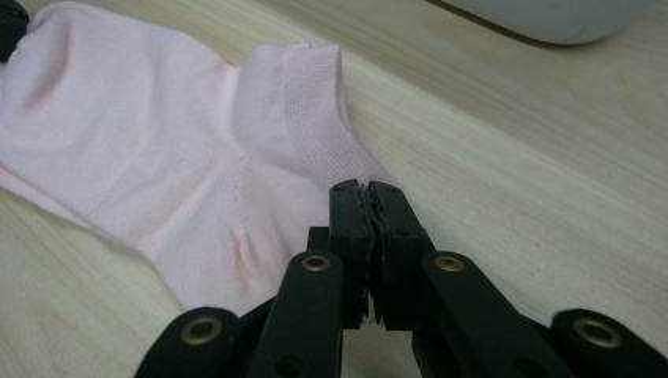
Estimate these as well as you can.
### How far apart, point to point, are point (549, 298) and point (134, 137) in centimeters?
The segment joining point (549, 298) and point (134, 137) has a length of 14.4cm.

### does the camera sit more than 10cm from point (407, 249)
No.

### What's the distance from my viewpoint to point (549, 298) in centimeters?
Measured from the camera, point (549, 298) is 10.1cm away.

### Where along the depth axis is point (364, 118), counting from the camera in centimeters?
Along the camera's viewing axis, point (364, 118) is 13.1cm out.

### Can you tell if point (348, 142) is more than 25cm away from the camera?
No.

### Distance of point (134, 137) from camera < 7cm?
No.

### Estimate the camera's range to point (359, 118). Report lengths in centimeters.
Relative to the camera, point (359, 118) sits at a depth of 13.1cm.

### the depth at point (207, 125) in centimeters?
Point (207, 125) is at a depth of 11.7cm.

